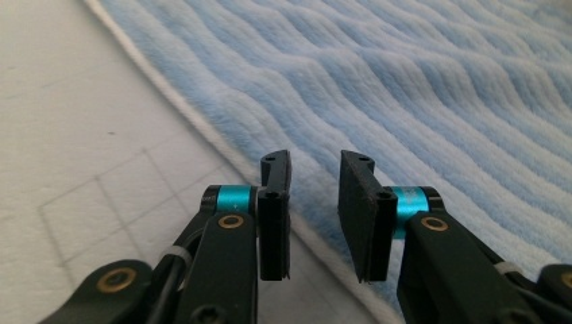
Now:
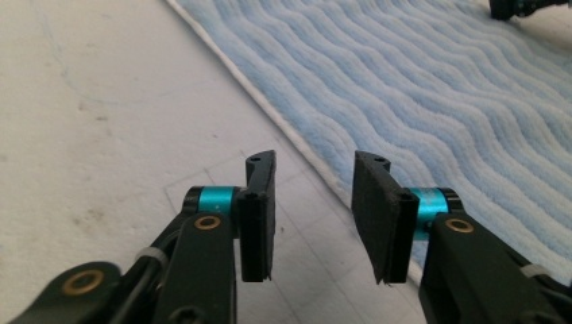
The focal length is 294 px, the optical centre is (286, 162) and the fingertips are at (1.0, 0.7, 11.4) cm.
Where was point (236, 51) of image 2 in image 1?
[135, 23]
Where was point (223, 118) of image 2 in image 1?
[120, 109]
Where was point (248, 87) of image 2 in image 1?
[145, 67]
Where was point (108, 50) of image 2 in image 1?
out of view
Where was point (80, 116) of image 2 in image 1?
out of view
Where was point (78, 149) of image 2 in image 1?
out of view
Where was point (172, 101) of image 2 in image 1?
[56, 94]
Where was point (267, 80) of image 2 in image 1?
[168, 56]
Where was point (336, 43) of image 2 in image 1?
[261, 3]
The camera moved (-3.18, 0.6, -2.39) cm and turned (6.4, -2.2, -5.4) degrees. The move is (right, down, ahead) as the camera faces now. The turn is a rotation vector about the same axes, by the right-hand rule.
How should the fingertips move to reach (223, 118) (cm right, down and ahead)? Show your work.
Match in image 1: (120, 109)
Lens distortion: small
With the camera's turn undone = (120, 109) rotated by (-6.4, 2.2, 5.4) degrees = (141, 129)
Disparity in x = 141 - 223 = -82 px
Pixels from centre = 141 - 286 = -145 px
Depth = (focal length × move right - pixels from centre × move ahead) / disparity = (294 × (-3.18) - (-145) × (-2.39)) / (-82) = (-934.92 - 346.55) / (-82) = -1281.47 / (-82) = 15.6 cm
Right of the camera = (x - centre x) × depth / focal length = (223 - 286) × 15.6 / 294 = -3.3 cm
Down from the camera = (y - centre y) × depth / focal length = (118 - 162) × 15.6 / 294 = -2.3 cm
From the fingertips = (right, down, depth) - fingertips = (-3.3, -2.3, 15.6) - (1.0, 0.7, 11.4) = (-4.3, -3.0, 4.2) cm
Between the fingers? no
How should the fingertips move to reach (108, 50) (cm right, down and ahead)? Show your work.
Match in image 1: out of view, so can't triangulate
Depth by eye ≈ 17.8 cm
Right of the camera = (x - centre x) × depth / focal length = (108 - 286) × 17.8 / 294 = -10.8 cm
Down from the camera = (y - centre y) × depth / focal length = (50 - 162) × 17.8 / 294 = -6.8 cm
From the fingertips = (right, down, depth) - fingertips = (-10.8, -6.8, 17.8) - (1.0, 0.7, 11.4) = (-11.8, -7.5, 6.4) cm
Between the fingers? no
